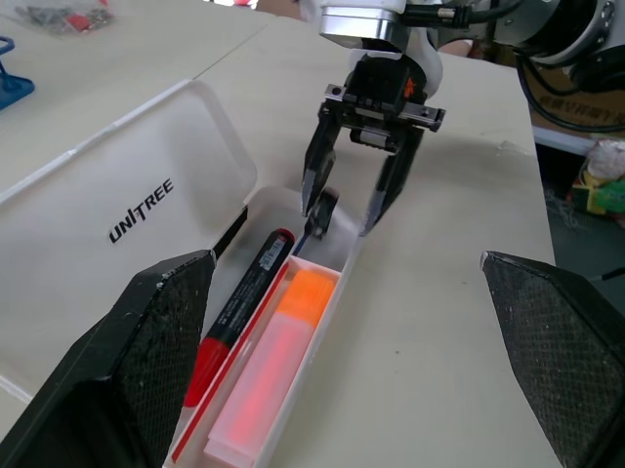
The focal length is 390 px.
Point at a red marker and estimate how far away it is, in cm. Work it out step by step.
Position in the image: (244, 301)
Edges: (222, 310), (245, 324)
Span in the image = √((245 − 222)² + (324 − 310)²) = 27 px
Physical span ≈ 1.6 cm
Depth = focal length × physical span ÷ span in the image = 390 × 1.6 ÷ 27 = 23.1 cm
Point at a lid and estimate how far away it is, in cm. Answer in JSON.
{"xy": [148, 192], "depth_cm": 22.3}
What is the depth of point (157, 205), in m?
0.228
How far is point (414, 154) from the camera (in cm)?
25.5
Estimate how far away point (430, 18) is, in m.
0.190
